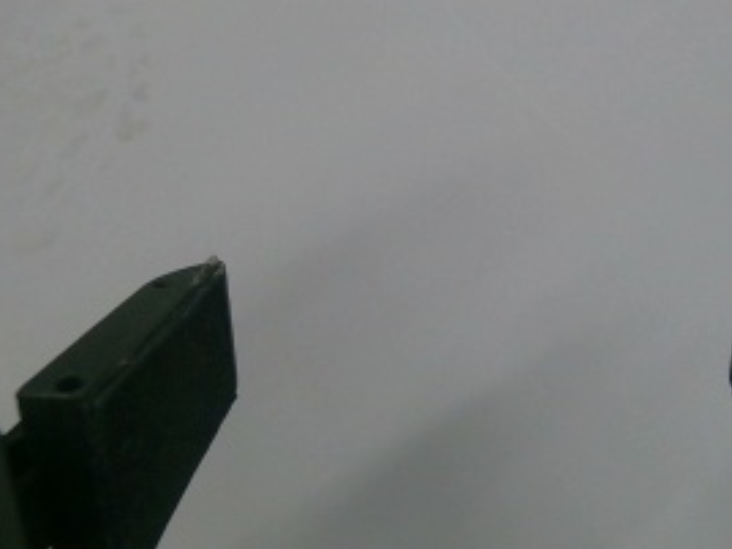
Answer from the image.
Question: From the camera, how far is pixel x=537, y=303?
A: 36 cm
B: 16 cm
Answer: B

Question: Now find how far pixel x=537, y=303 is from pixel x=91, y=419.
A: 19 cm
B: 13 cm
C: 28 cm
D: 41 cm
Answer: B

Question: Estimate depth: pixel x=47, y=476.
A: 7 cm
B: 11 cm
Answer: A

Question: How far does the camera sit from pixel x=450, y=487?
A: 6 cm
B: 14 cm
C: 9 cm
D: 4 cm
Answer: B

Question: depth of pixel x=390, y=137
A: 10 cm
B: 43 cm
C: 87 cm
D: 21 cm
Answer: D

